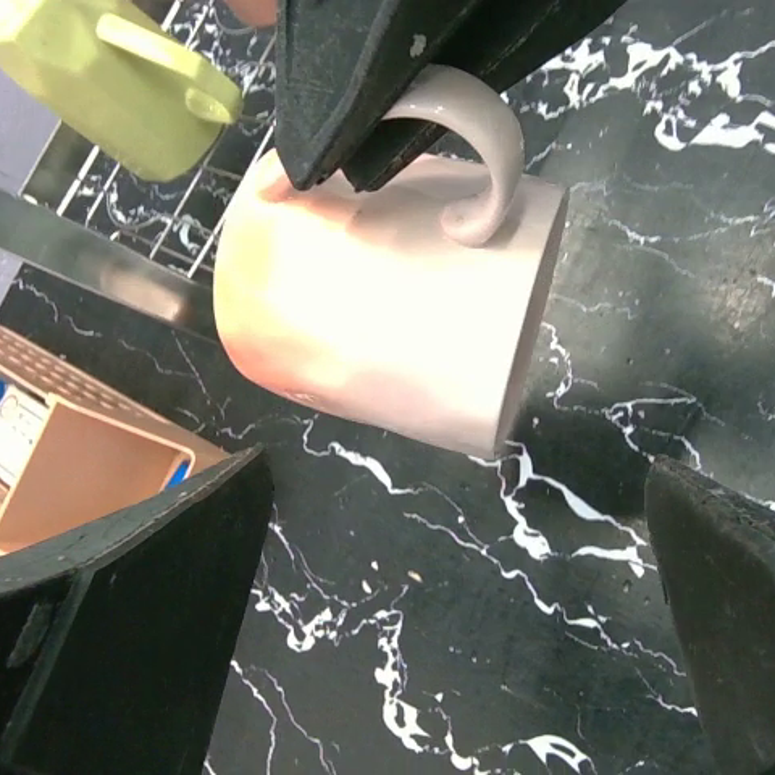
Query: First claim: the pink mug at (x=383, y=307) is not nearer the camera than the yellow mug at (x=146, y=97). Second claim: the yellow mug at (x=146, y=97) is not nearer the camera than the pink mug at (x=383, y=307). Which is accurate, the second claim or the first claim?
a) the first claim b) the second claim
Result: b)
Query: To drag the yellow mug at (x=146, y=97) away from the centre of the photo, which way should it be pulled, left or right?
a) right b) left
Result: b)
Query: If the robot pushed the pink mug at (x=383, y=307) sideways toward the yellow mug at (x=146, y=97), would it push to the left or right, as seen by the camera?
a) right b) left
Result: b)
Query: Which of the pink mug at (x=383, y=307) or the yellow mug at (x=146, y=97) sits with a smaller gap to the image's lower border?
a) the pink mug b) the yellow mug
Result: a)
